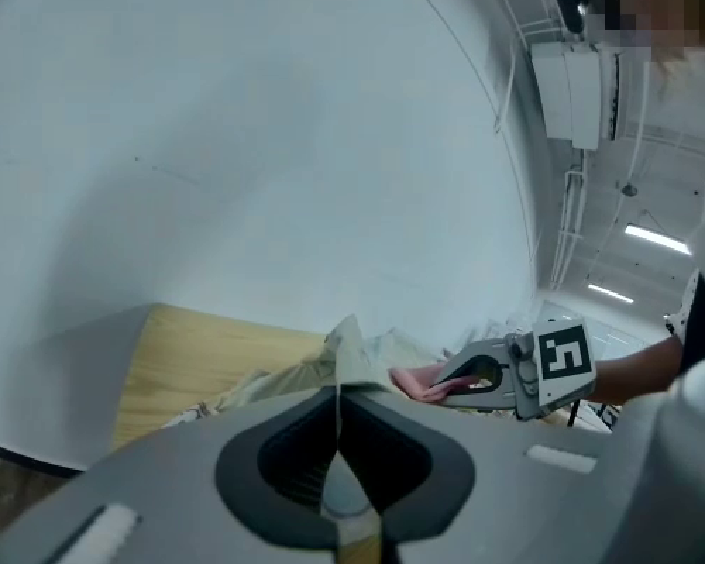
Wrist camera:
[INFO] 3D distance between the spot at (238, 134) and the spot at (394, 184): 45.5 centimeters
[INFO] extra camera distance the spot at (394, 184) compared to the spot at (292, 161): 19.8 centimeters
[INFO] camera-to-spot at (308, 151) distance: 44.1 centimeters
[INFO] the spot at (216, 105) distance from viewpoint: 29.3 centimeters
[INFO] the spot at (306, 124) range from camera: 41.6 centimeters
[INFO] the spot at (231, 200) depth (from camera): 37.9 centimeters
[INFO] dist the spot at (231, 200) to the spot at (216, 105): 20.1 centimeters
[INFO] direct distance the spot at (306, 124)–the spot at (292, 161): 9.8 centimeters
